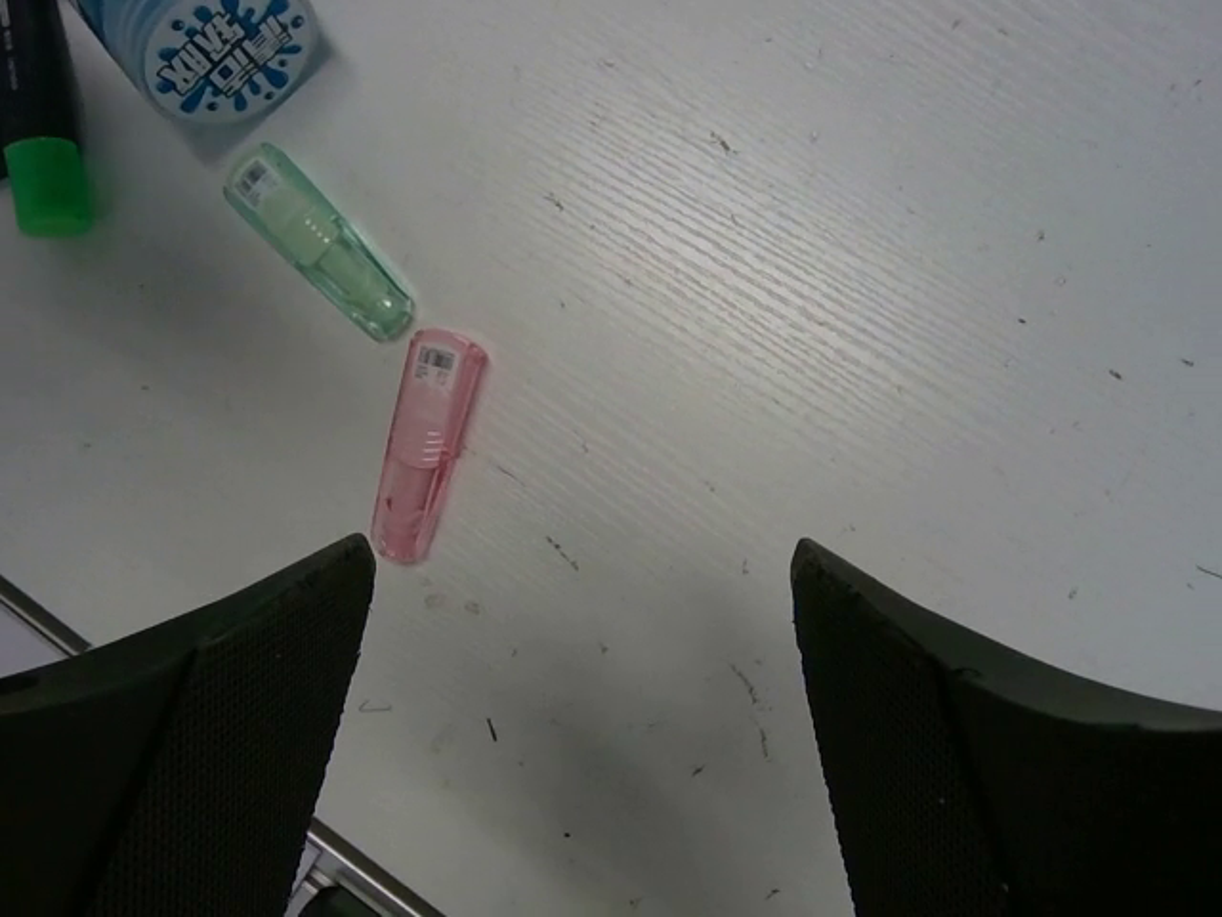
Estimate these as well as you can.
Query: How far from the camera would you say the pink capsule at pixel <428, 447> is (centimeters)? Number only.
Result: 26.4
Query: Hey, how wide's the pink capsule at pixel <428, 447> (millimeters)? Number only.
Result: 26
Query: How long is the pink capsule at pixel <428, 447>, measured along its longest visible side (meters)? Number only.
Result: 0.085
